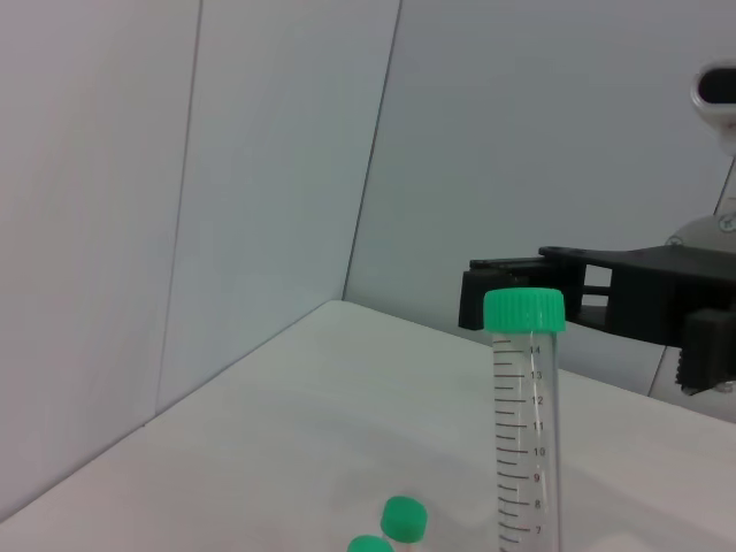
(1) From the camera's point of view, which is nearer: point (488,437) or point (52,449)?
Solution: point (52,449)
(2) From the camera's point of view, which is nearer: point (43,346) or point (194,400)?
Solution: point (43,346)
(3) From the camera's point of view, which is nearer: point (613,345) or point (75,315)?
Solution: point (75,315)
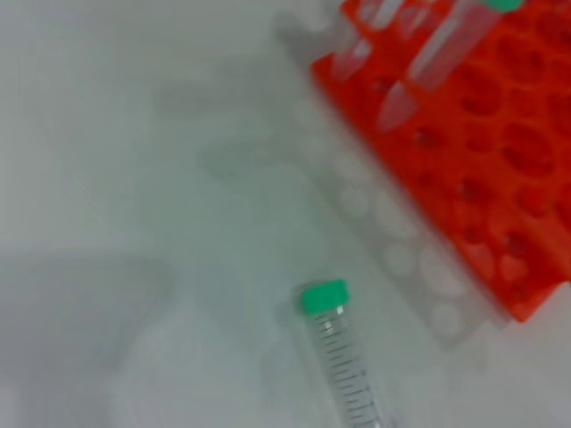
(4) From the camera's point of view, which is nearer: point (468,27) or point (388,137)?
Solution: point (468,27)
